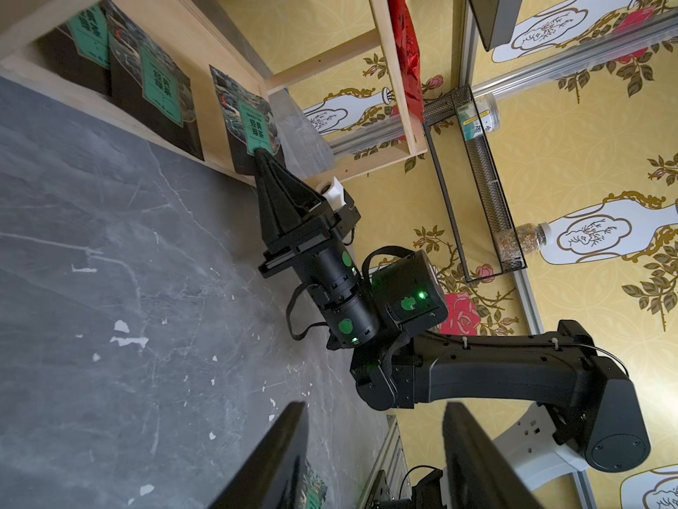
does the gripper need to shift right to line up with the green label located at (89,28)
No.
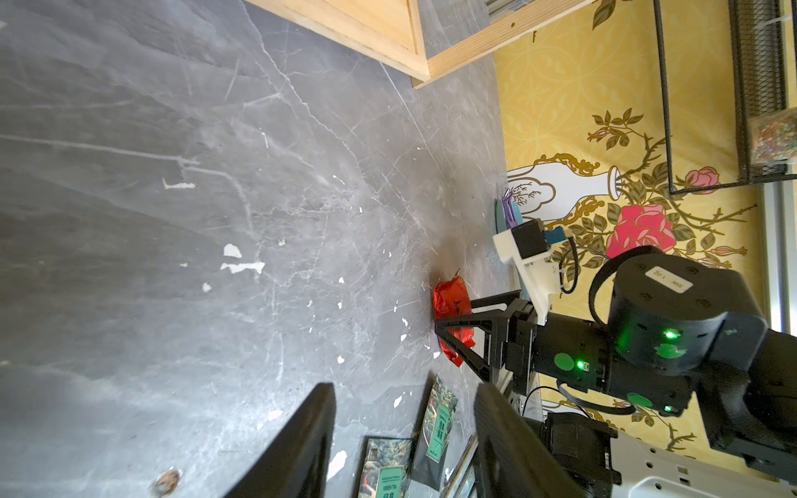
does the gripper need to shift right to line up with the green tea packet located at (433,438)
Yes.
